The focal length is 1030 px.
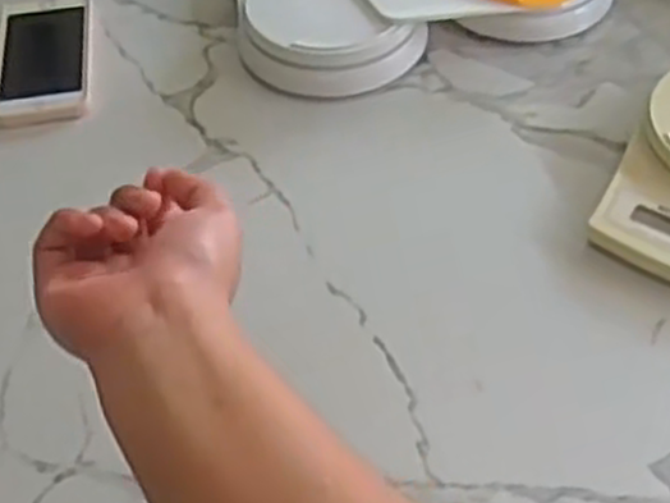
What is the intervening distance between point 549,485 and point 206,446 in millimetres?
258

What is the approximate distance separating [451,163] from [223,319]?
35.0 cm

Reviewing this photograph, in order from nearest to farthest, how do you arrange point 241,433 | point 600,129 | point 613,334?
point 241,433 < point 613,334 < point 600,129

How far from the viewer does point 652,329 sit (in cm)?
59.6

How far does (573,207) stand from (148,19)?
38.0cm

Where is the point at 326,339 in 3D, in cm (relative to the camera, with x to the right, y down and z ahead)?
(-0.4, 5.1, 61.2)

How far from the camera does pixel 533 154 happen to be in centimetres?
69.1

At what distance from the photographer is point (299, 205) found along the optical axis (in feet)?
2.247

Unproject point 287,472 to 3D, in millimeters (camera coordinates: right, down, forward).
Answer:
(-15, 70, 337)

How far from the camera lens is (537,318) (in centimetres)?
61.0

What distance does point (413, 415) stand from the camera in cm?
57.8

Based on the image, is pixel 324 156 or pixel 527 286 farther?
pixel 324 156

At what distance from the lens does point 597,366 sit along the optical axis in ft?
1.927

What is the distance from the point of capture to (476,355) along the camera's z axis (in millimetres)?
599

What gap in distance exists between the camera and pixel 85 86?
0.768 m

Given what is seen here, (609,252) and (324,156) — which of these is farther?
(324,156)

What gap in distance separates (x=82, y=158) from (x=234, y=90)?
122mm

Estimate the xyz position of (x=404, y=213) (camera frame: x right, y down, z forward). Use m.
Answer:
(0.047, -0.026, 0.674)

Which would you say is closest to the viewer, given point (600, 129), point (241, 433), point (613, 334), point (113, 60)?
point (241, 433)

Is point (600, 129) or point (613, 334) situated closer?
point (613, 334)

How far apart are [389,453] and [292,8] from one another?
0.349 metres

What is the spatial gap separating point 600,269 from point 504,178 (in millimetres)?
96

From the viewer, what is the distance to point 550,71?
0.747 m
